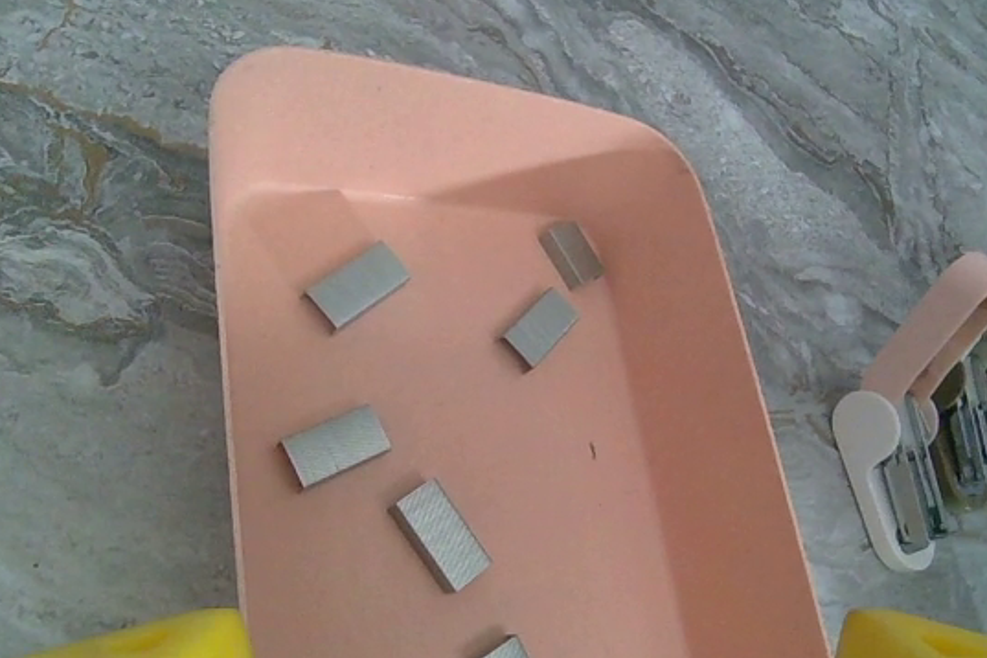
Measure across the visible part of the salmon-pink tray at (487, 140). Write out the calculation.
Actual size ≈ 13.1 cm
Edge pixels: (230, 458), (767, 416)
Apparent size = sqrt((767 - 230)^2 + (458 - 416)^2) = 539 px
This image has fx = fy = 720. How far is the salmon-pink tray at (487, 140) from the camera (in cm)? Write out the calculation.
Distance from the camera = focal length * actual size / apparent size = 720 * 13.1 / 539 = 17.5 cm
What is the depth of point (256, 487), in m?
0.160
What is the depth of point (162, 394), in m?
0.160
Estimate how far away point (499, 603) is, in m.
0.179
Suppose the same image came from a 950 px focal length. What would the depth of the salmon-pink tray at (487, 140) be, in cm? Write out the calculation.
Distance from the camera = focal length * actual size / apparent size = 950 * 13.1 / 539 = 23.1 cm
